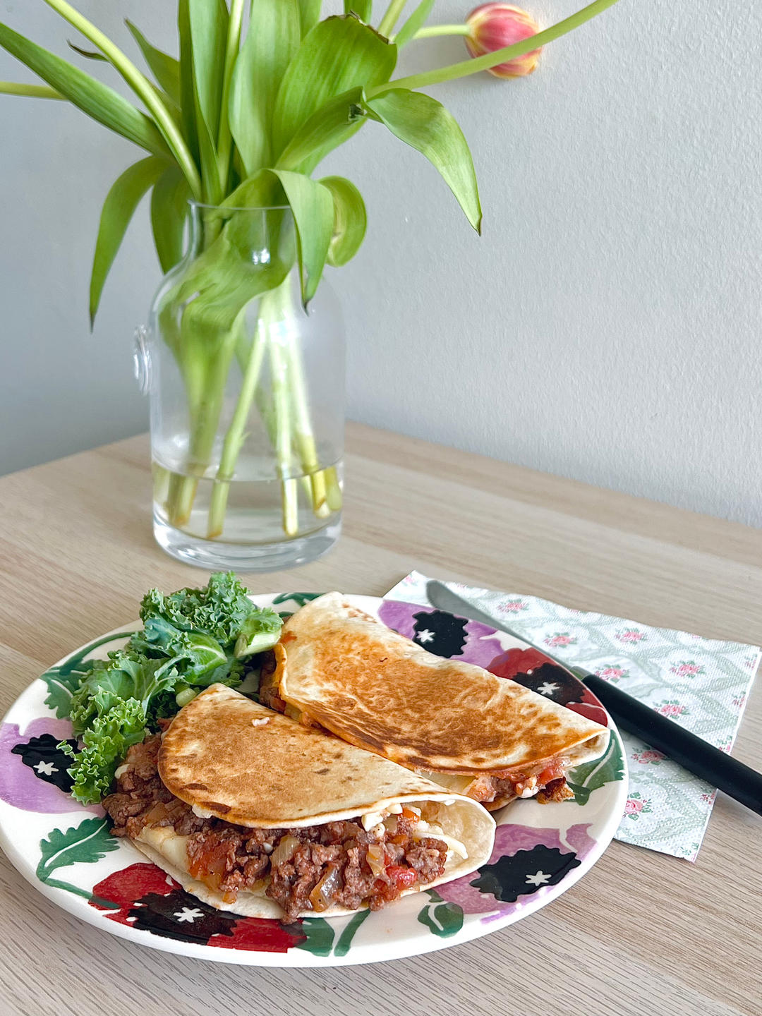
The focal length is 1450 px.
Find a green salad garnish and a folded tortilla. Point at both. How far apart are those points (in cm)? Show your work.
Green salad garnish: at (163, 672), depth ≈ 68.6 cm
Folded tortilla: at (293, 791), depth ≈ 60.2 cm
Offset across the image ≈ 7.8 cm
Depth offset = 68.6 - 60.2 = 8.4 cm
Straight-line distance = √(offset across the image² + depth offset²) = √(7.8² + 8.4²) = 11.5 cm
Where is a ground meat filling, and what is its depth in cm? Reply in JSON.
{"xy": [281, 851], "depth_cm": 59.2}
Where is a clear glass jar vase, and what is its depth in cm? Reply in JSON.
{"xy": [243, 399], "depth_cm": 84.0}
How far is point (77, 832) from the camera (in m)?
0.60
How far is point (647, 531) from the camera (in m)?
0.95
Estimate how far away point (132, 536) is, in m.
0.92
